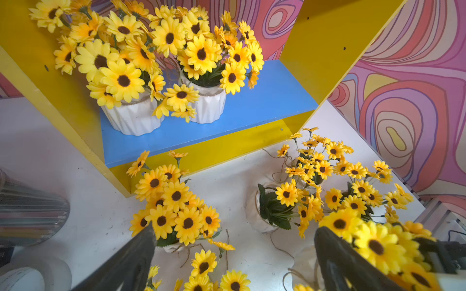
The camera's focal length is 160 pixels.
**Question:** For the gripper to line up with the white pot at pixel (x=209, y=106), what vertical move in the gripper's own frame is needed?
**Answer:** 1.1 cm up in the tool frame.

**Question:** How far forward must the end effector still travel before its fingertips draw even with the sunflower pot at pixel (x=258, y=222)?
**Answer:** Roughly 17.6 cm.

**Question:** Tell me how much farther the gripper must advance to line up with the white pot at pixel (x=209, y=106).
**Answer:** That'd be 22.6 cm.

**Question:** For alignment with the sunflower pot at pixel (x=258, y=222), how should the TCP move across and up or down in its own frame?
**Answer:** Shift 5.2 cm to the right and 21.1 cm down.

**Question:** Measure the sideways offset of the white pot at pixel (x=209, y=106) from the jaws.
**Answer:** Maybe 4.3 cm to the left.

